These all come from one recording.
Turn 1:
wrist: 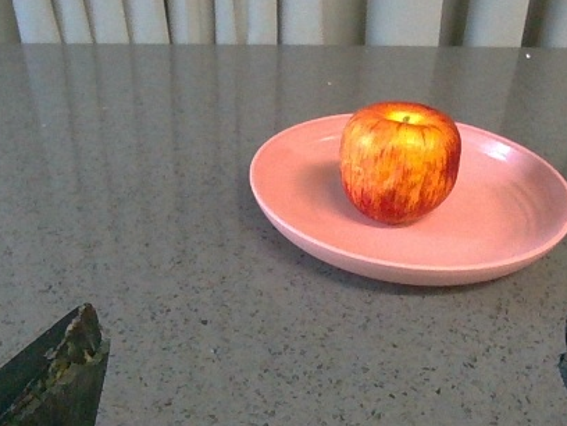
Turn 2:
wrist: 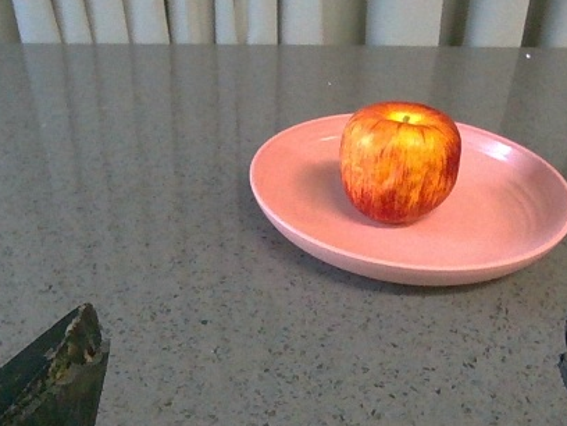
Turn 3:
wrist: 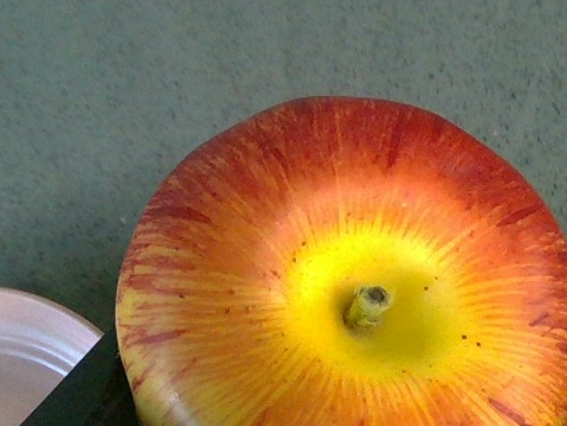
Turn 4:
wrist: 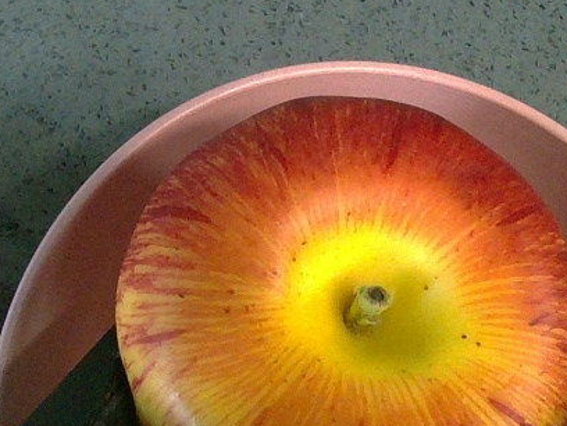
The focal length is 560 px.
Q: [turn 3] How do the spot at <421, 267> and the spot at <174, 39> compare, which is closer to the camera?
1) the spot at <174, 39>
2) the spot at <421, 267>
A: 2
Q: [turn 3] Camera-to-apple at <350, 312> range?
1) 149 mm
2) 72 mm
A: 2
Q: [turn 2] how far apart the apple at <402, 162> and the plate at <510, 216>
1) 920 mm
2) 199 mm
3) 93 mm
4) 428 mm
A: 3
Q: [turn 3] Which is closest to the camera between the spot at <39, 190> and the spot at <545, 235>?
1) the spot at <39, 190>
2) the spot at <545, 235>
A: 2
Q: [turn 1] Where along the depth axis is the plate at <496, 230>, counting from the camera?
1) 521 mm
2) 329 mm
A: 2
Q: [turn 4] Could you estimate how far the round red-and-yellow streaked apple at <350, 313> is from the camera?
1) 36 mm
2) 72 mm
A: 2
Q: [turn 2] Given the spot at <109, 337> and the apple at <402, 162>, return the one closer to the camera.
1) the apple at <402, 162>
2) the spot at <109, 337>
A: 2
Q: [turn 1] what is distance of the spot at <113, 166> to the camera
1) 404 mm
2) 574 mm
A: 1
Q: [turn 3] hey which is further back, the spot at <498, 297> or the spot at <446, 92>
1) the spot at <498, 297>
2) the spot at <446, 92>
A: 2
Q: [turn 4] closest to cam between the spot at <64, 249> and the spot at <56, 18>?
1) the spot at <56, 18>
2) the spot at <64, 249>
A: 2
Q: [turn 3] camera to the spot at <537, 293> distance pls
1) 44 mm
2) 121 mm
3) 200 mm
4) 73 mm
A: 4
